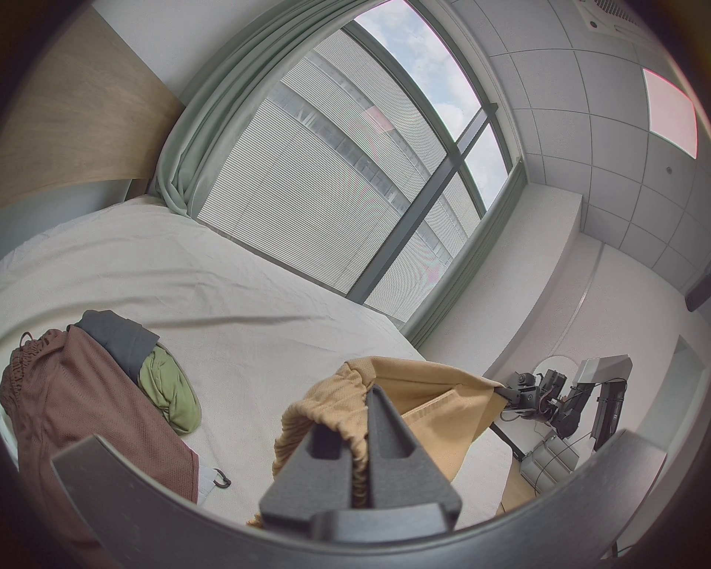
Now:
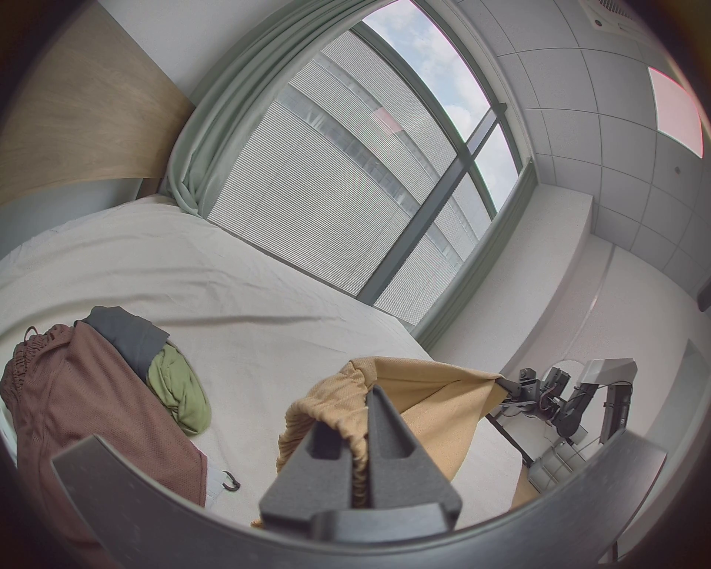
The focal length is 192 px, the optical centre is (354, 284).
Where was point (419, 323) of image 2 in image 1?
[409, 320]
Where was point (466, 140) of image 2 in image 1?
[456, 140]
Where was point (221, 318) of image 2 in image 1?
[210, 319]
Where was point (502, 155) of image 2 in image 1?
[493, 153]
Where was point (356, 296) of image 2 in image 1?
[346, 294]
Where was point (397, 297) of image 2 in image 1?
[388, 295]
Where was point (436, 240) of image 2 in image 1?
[427, 238]
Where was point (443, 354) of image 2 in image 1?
[432, 351]
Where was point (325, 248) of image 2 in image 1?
[315, 247]
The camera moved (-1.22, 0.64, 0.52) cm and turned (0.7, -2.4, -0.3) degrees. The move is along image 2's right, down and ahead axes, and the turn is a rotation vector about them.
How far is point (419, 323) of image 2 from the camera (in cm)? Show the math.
Same point in image 1: (409, 320)
Lens distortion: small
Without the rotation = (409, 320) rotated by (-0.7, 2.4, 0.3) degrees = (418, 323)
Disparity in x = 418 - 419 = -1 px, too small to triangulate
Depth ≈ 192.0 cm
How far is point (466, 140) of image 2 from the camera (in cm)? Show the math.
Same point in image 1: (456, 140)
Lens distortion: too large to triangulate
Depth ≈ 138.8 cm
